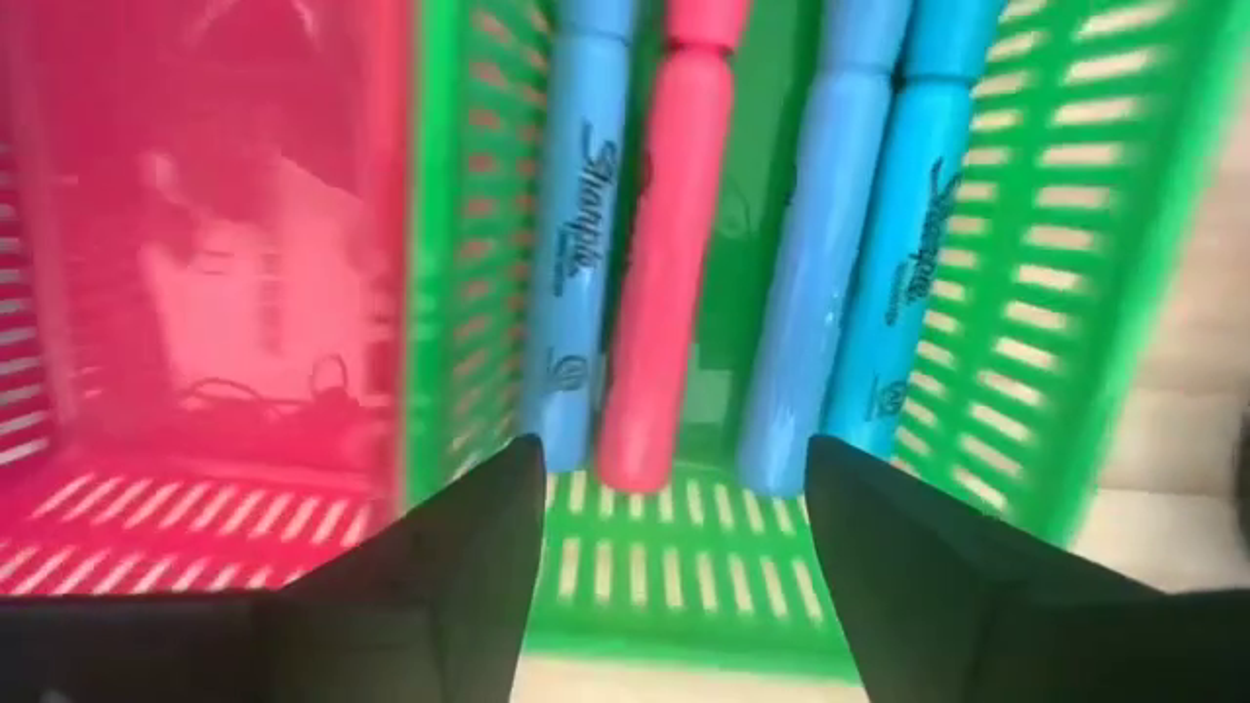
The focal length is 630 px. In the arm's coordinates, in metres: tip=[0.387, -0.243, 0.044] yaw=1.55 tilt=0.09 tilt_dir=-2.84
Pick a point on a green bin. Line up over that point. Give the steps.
Green bin: at (735, 293)
Spot straight below the gripper: (671, 398)
Error right in the picture: about 0.015 m
Error up in the picture: about 0.021 m
Picture right, in the arm's axes = (cos(yaw), sin(yaw)) = (cos(1.55), sin(1.55)) = (0.021, 1.000)
Picture up, in the arm's axes = (-sin(yaw), cos(yaw)) = (-1.000, 0.021)
Move = error right * picture right + error up * picture up = 0.015 * (0.021, 1.000) + 0.021 * (-1.000, 0.021) = (-0.021, 0.015) m
New position = tip + move = (0.387, -0.243) + (-0.021, 0.015) = (0.366, -0.228) m
Length of the move = sqrt((-0.021)^2 + 0.015^2) = 0.026 m
Already lined up (within 0.02 m)? 0.026 >= 0.02, so no
